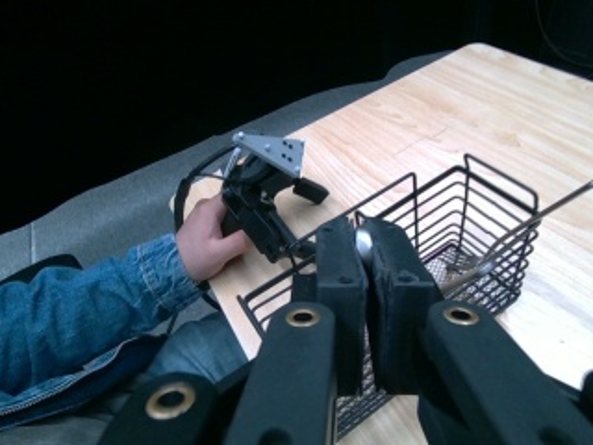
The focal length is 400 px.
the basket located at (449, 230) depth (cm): 43
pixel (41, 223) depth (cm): 165
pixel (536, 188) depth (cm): 44
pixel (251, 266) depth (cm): 46
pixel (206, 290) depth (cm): 46
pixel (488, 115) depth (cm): 55
